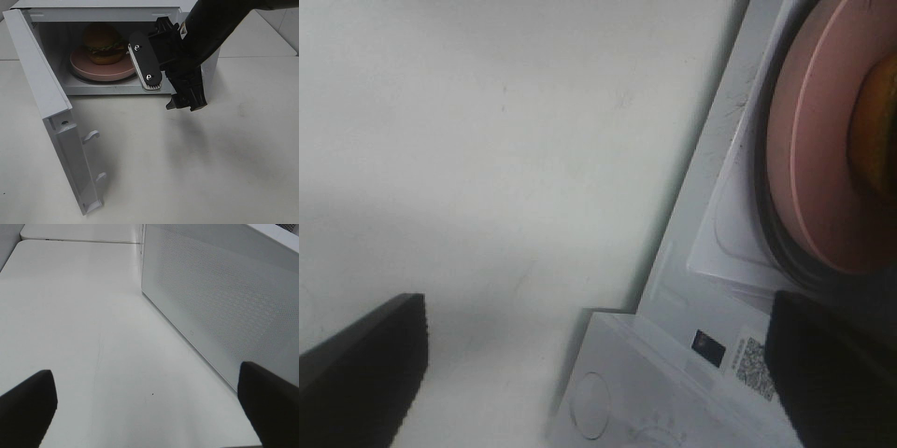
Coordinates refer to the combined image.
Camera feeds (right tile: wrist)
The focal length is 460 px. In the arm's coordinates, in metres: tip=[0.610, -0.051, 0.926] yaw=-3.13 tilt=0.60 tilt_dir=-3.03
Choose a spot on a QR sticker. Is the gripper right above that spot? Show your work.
QR sticker: pixel (754, 362)
Where the gripper would land: (426, 193)
Offset right in the picture ≈ 0.092 m
Offset up in the picture ≈ -0.057 m
Picture right, in the arm's axes = (cos(yaw), sin(yaw)) = (cos(-3.13), sin(-3.13)) = (-1.000, -0.012)
Picture up, in the arm's axes = (-sin(yaw), cos(yaw)) = (0.012, -1.000)
Move = offset right × picture right + offset up × picture up = 0.092 × (-1.000, -0.012) + (-0.057) × (0.012, -1.000) = (-0.093, 0.056) m
Target = tip + move = (0.610, -0.051) + (-0.093, 0.056) = (0.517, 0.005) m
Length of the move = √((-0.093)² + 0.056²) = 0.109 m
Lined up (within 0.02 m)? 0.109 ≥ 0.02, so no
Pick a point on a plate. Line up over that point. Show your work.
Plate: pixel (823, 159)
Where the gripper would land: (426, 193)
Offset right in the picture ≈ 0.240 m
Offset up in the picture ≈ 0.003 m
Picture right, in the arm's axes = (cos(yaw), sin(yaw)) = (cos(-3.13), sin(-3.13)) = (-1.000, -0.012)
Picture up, in the arm's axes = (-sin(yaw), cos(yaw)) = (0.012, -1.000)
Move = offset right × picture right + offset up × picture up = 0.240 × (-1.000, -0.012) + 0.003 × (0.012, -1.000) = (-0.240, -0.006) m
Target = tip + move = (0.610, -0.051) + (-0.240, -0.006) = (0.370, -0.057) m
Length of the move = √((-0.240)² + (-0.006)²) = 0.240 m
Lined up before moving (within 0.02 m)? 0.240 ≥ 0.02, so no
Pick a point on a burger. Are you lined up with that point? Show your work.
Burger: pixel (876, 111)
Where the gripper would land: (426, 193)
Offset right in the picture ≈ 0.266 m
Offset up in the picture ≈ 0.035 m
Picture right, in the arm's axes = (cos(yaw), sin(yaw)) = (cos(-3.13), sin(-3.13)) = (-1.000, -0.012)
Picture up, in the arm's axes = (-sin(yaw), cos(yaw)) = (0.012, -1.000)
Move = offset right × picture right + offset up × picture up = 0.266 × (-1.000, -0.012) + 0.035 × (0.012, -1.000) = (-0.266, -0.038) m
Target = tip + move = (0.610, -0.051) + (-0.266, -0.038) = (0.344, -0.089) m
Length of the move = √((-0.266)² + (-0.038)²) = 0.269 m
Lined up (within 0.02 m)? 0.269 ≥ 0.02, so no
